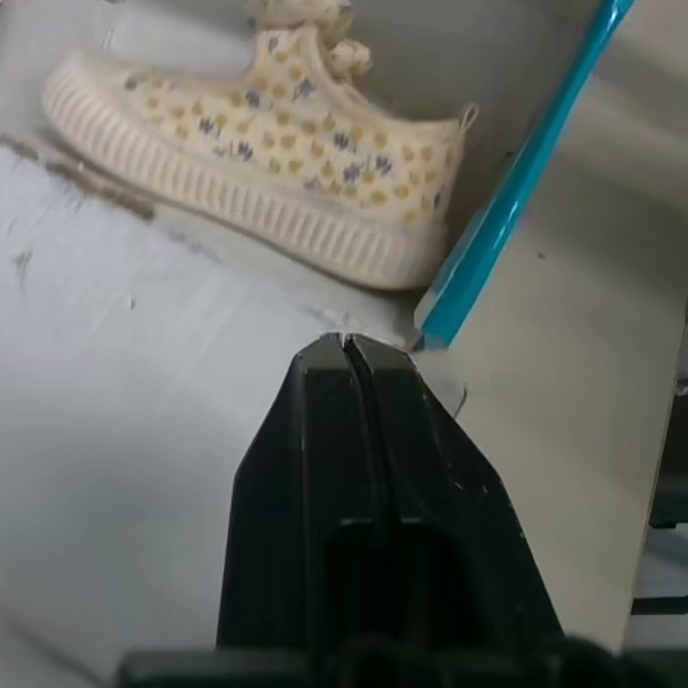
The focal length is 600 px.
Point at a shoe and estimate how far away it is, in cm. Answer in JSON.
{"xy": [276, 151], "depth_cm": 23.6}
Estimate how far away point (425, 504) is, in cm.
6.1
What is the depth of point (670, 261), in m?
0.31
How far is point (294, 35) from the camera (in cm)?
22.5
